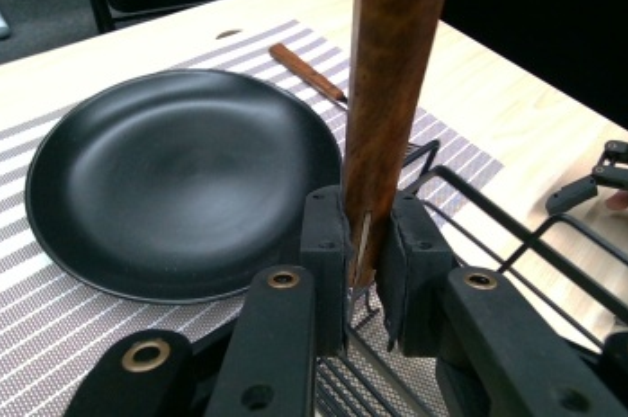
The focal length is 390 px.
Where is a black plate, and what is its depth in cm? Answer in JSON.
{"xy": [177, 169], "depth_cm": 29.3}
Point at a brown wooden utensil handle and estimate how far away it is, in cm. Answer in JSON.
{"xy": [398, 9], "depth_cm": 5.6}
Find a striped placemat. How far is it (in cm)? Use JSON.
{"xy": [35, 324], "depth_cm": 22.3}
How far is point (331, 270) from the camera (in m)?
0.077
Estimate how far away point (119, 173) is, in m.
0.282
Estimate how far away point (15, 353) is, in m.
0.213
